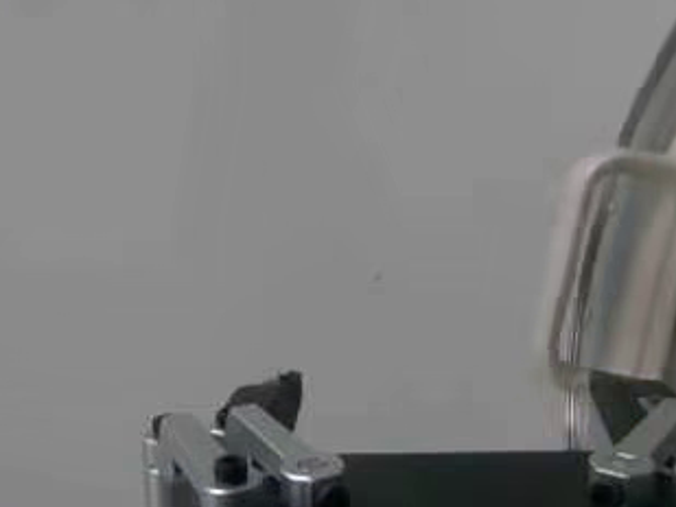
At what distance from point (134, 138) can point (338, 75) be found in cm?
16.0

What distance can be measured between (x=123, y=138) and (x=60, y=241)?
0.092m

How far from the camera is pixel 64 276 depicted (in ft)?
1.872

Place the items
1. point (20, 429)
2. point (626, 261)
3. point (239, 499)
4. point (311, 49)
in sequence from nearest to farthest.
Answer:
point (239, 499), point (626, 261), point (311, 49), point (20, 429)

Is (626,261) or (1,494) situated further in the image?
(1,494)

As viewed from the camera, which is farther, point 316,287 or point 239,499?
point 316,287

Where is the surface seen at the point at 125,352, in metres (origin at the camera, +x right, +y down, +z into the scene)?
(-0.161, 0.076, 0.577)

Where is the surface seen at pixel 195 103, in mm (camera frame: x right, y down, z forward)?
(-105, -113, 549)

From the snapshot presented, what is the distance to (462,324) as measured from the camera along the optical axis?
0.565m

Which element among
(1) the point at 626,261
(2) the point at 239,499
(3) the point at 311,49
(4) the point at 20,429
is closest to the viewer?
(2) the point at 239,499

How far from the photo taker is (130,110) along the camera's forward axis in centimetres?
55.2

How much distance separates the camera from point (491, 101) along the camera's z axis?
1.776ft

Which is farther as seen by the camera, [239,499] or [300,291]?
[300,291]

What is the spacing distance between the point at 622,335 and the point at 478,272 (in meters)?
0.195

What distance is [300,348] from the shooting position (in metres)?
0.572

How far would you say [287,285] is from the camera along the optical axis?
565 millimetres

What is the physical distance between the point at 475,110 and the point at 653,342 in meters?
0.246

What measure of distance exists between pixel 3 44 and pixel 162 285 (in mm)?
213

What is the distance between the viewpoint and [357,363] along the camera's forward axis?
572mm

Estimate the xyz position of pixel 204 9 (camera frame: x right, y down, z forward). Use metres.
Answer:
(-0.098, -0.182, 0.540)

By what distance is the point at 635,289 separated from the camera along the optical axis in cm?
36.2

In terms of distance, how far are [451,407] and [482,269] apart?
11.3 cm

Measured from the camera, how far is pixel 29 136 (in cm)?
55.8
